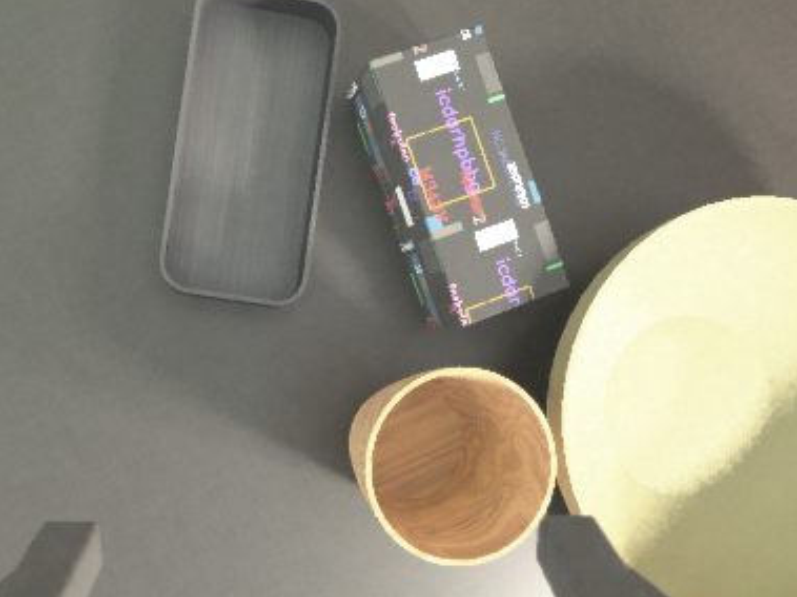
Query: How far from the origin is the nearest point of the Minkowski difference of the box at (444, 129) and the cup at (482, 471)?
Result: 2.2 cm
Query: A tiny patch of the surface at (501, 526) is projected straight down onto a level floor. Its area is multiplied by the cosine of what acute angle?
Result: 85 degrees
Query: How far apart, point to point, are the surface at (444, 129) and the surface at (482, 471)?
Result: 16.8 cm
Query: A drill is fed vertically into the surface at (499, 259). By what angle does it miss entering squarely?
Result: 0 degrees
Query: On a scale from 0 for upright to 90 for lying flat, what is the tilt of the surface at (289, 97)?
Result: 90 degrees
